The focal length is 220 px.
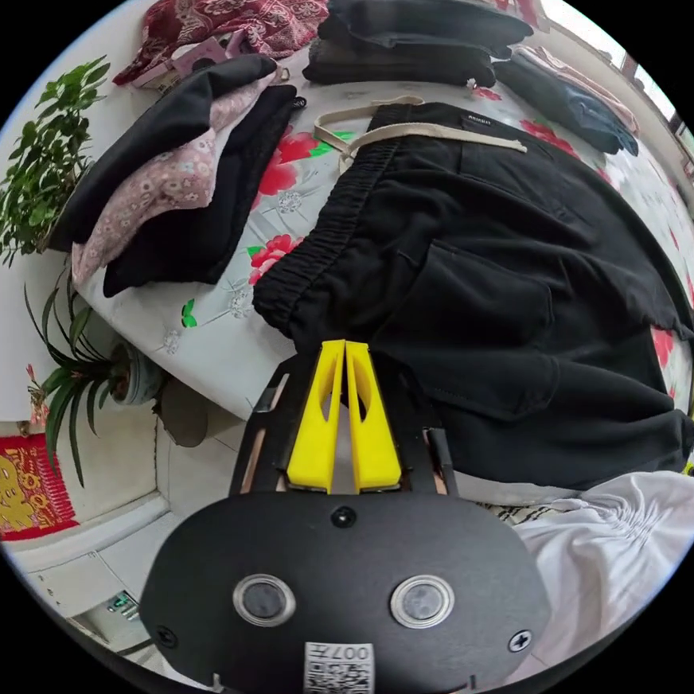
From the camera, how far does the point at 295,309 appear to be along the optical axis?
0.572ft

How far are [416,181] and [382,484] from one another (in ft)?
0.824

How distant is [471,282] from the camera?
166 millimetres

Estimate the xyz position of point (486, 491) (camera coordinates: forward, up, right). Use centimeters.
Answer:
(18.1, -15.5, 14.8)

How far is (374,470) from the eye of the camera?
6.3 centimetres

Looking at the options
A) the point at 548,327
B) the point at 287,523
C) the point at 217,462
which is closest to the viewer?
the point at 287,523

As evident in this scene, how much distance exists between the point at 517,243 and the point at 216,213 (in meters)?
0.312

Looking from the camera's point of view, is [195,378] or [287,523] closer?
[287,523]

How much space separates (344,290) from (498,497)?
27.4 centimetres

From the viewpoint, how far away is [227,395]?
0.743 ft

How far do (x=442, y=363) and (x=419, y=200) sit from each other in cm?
15.5

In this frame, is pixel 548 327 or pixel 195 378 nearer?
pixel 548 327

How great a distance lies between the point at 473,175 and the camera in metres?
0.182

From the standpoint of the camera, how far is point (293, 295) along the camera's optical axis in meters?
0.175

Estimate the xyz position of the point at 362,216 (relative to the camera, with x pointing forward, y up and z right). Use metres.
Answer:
(0.194, 0.127, 0.015)

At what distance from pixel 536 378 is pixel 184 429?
40.92 inches

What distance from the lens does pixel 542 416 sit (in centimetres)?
15.2

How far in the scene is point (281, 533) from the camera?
42 millimetres

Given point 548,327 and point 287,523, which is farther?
point 548,327

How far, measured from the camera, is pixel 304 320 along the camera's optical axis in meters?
0.172

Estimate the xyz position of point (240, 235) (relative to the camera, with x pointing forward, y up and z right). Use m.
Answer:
(0.236, 0.135, -0.131)

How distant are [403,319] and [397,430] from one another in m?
0.115

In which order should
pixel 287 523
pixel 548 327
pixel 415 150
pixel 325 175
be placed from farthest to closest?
pixel 325 175 → pixel 415 150 → pixel 548 327 → pixel 287 523
